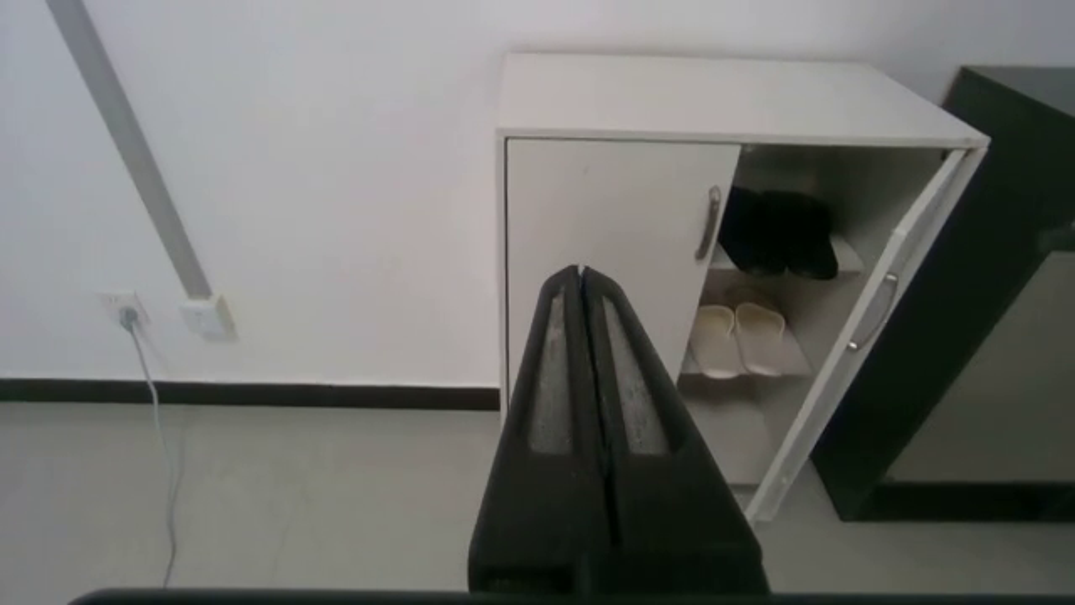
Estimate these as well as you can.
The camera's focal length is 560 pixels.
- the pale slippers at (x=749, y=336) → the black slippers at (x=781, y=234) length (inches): 9
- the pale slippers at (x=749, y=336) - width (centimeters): 8
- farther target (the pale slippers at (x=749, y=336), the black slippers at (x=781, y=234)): pale slippers
